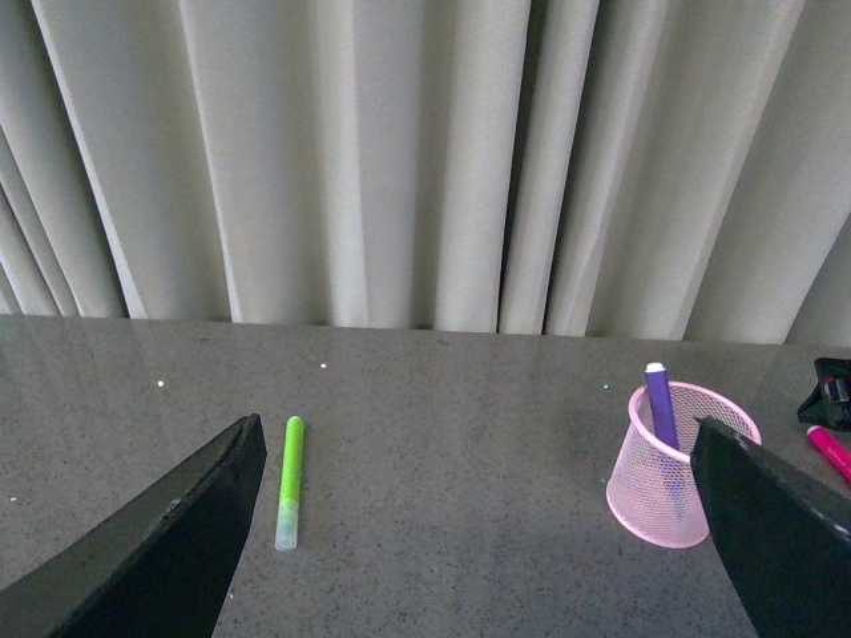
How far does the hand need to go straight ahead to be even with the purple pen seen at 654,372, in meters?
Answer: 0.25
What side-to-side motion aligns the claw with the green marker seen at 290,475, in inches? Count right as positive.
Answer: -5
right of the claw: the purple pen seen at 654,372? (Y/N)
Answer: Y
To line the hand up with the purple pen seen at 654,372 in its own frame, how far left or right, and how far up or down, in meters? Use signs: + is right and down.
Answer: 0.17, 0.16
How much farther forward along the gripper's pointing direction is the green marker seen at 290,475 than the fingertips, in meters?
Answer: 0.24
